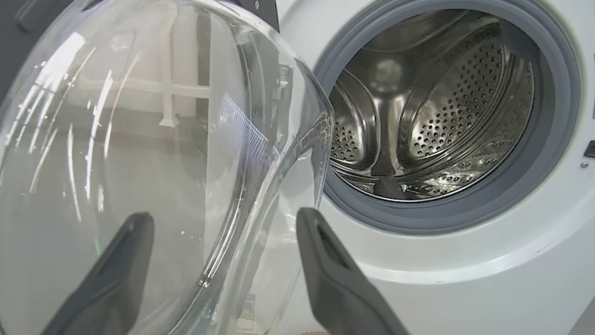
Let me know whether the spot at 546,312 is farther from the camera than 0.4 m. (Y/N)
Y.

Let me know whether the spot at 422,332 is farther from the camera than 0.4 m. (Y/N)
Y.

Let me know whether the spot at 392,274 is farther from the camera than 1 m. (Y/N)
N.

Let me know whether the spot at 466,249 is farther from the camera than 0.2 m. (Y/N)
Y.

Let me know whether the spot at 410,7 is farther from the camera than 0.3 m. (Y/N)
Y.

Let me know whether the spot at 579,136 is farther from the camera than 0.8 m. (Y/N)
N.

